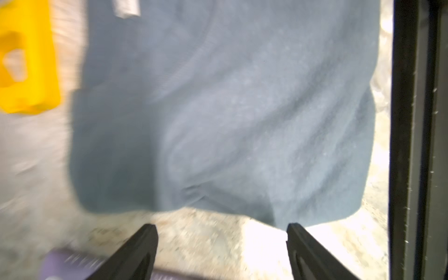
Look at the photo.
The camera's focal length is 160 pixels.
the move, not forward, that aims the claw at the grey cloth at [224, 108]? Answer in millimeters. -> right: 2 millimetres, up: 53 millimetres
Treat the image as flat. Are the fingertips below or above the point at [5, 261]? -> above
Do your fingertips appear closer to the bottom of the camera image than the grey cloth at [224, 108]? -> yes
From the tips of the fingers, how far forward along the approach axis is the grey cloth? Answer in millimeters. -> ~61 millimetres
